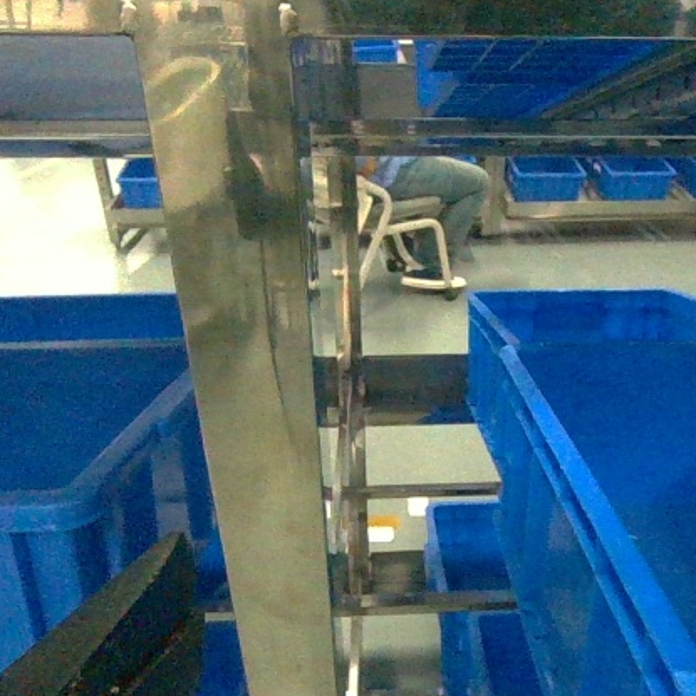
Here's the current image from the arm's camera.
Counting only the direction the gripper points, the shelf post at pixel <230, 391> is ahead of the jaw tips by 0.11 m.
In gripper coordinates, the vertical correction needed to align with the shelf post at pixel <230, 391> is 0.03 m down.
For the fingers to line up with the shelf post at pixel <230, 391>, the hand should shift 0.07 m to the left.
